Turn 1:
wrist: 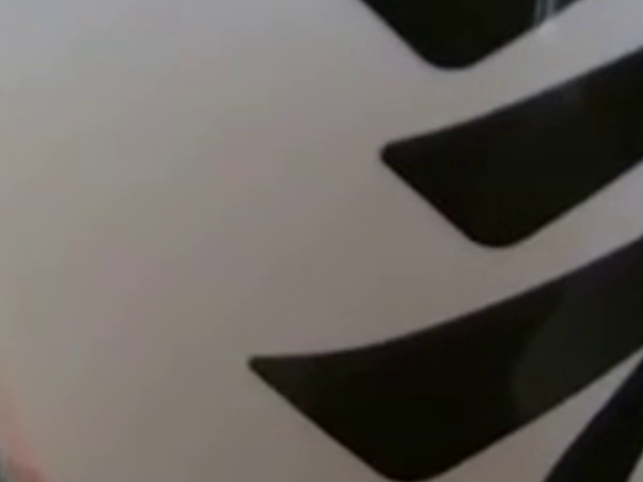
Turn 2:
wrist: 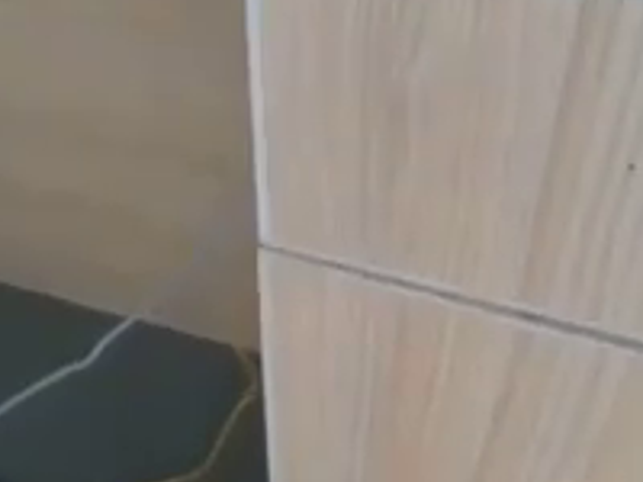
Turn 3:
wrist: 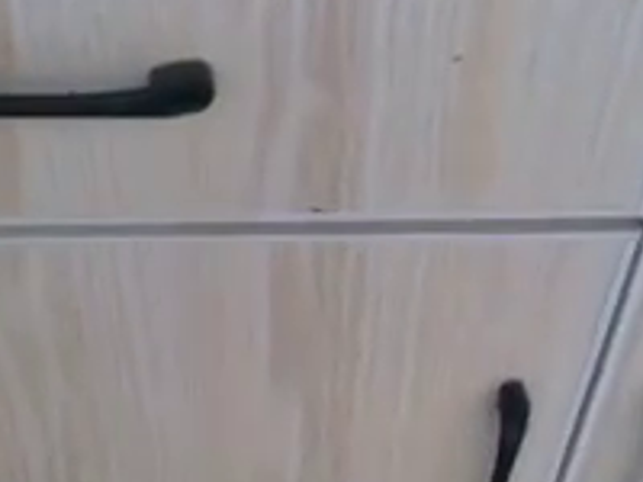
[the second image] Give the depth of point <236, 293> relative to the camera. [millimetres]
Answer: I'd say 1286 mm.
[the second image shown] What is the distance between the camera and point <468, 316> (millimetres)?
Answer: I'd estimate 346 mm.
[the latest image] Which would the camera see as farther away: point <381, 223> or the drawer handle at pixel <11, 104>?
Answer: The farther one is point <381, 223>.
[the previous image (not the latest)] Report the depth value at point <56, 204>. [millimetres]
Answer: Estimated at 1271 mm.
